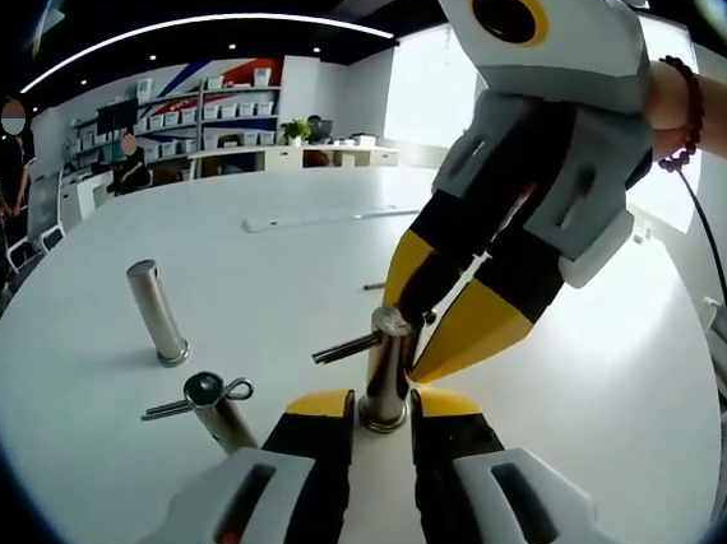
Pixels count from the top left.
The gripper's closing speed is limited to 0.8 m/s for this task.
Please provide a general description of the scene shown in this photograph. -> Two grippers with yellow-tipped fingers are working over a large white table on which several metal parts stand. A wrist wearing a beaded bracelet is visible at the upper right. Shelves of white containers, a counter and people appear in the background of the room.
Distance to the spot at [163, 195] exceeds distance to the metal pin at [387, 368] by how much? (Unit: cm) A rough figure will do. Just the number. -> 45
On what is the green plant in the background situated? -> The green plant is on the counter along the back of the room.
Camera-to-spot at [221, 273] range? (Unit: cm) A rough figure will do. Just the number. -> 24
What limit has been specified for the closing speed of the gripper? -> 0.8 m/s
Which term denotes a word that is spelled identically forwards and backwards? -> A palindrome
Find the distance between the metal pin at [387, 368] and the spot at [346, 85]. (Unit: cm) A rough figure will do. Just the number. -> 588
